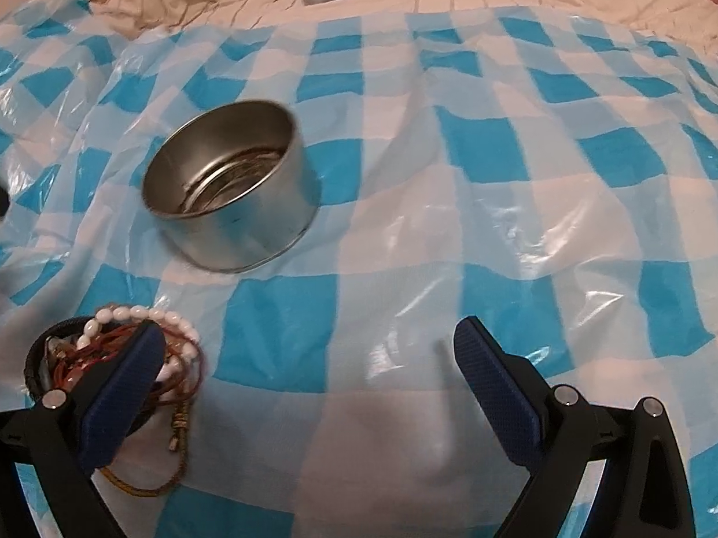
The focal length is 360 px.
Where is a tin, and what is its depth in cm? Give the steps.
Pixel: (249, 230)
Opposite edges: (159, 226), (305, 153)
Span in pixels = sqrt((305 - 159)^2 + (226 - 153)^2) = 163 px
True span ≈ 8.0 cm
Depth = focal length * true span / span in pixels = 360 * 8.0 / 163 = 17.7 cm
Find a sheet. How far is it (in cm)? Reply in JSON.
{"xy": [510, 207], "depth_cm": 15.7}
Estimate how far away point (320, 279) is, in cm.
15.7
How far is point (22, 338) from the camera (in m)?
0.142
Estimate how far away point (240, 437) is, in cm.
11.8
